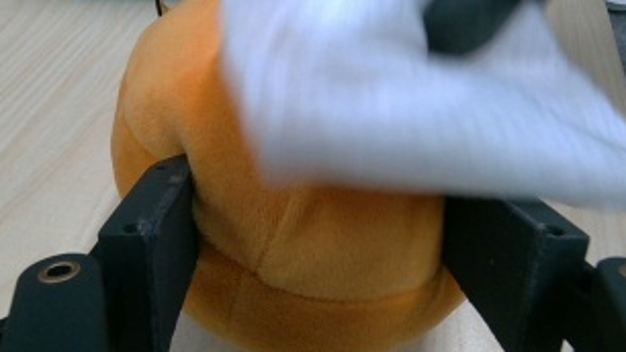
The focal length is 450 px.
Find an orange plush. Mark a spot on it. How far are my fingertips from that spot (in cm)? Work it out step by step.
Where the fingertips would meet: pixel (317, 185), depth ≈ 11.4 cm
Orange plush: pixel (324, 285), depth ≈ 8.4 cm
Forward = object depth - fingertip depth = 8.4 - 11.4 = -3.0 cm
Right of the fingertips ≈ -0.1 cm
Down from the fingertips ≈ 1.7 cm
Total distance = sqrt(forward^2 + right^2 + down^2) = sqrt((-3.0)^2 + (-0.1)^2 + 1.7^2) = 3.4 cm
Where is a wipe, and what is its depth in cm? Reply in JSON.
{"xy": [371, 113], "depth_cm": 7.9}
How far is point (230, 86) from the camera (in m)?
0.078
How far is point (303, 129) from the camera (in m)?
0.080
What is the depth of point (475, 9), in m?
0.075
